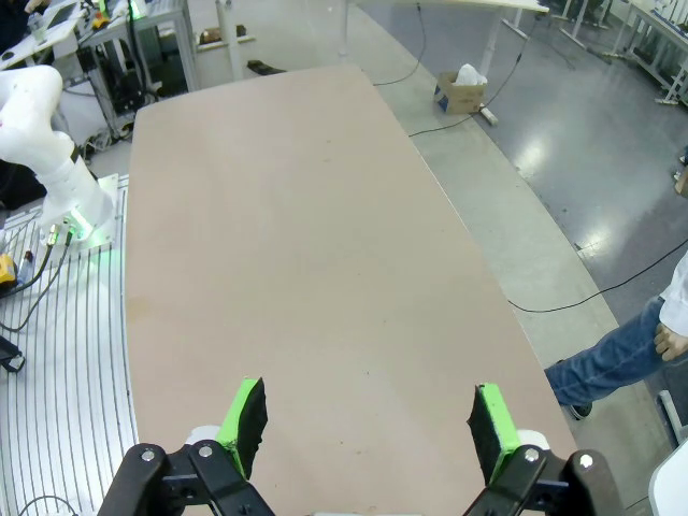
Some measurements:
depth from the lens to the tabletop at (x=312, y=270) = 61 centimetres.
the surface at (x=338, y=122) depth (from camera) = 81 centimetres.
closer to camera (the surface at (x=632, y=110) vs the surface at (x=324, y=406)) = The surface at (x=324, y=406).
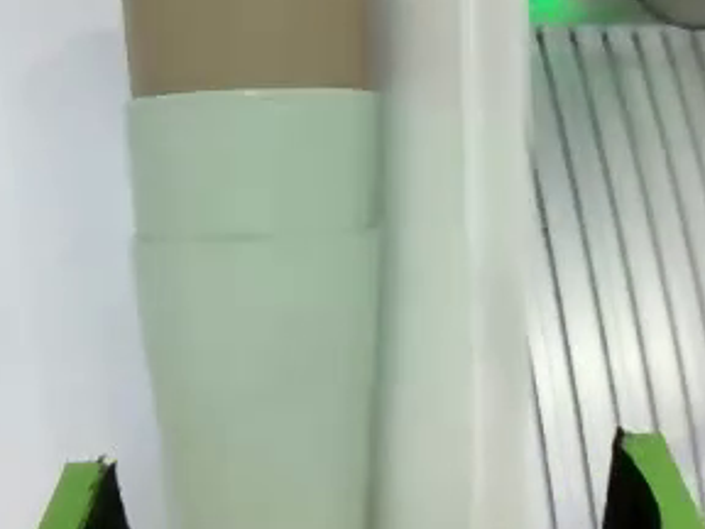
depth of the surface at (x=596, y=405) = 61 centimetres.
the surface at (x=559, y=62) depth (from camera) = 70 centimetres.
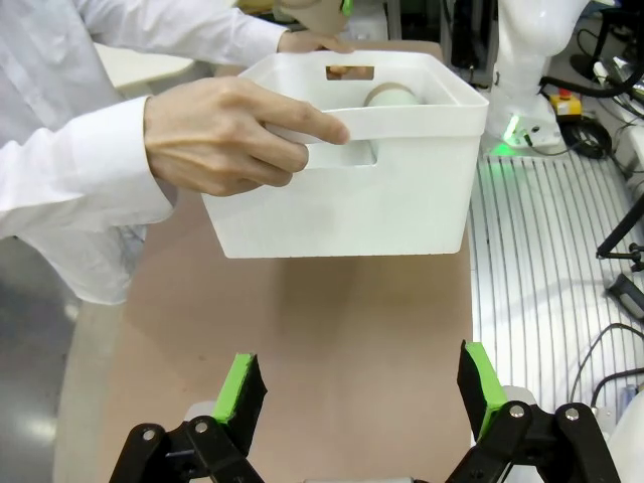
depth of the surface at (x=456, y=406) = 45 centimetres.
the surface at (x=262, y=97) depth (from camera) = 22 centimetres.
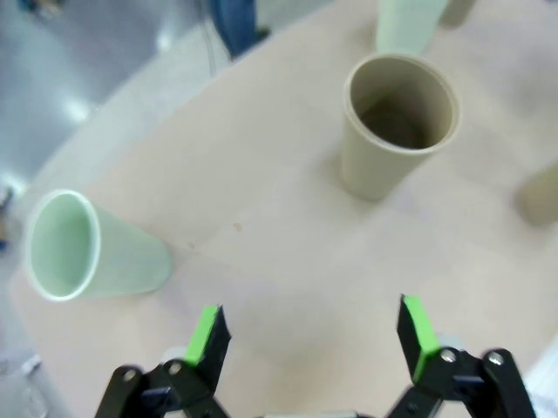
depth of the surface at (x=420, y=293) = 32 centimetres.
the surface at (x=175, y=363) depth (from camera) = 9 centimetres.
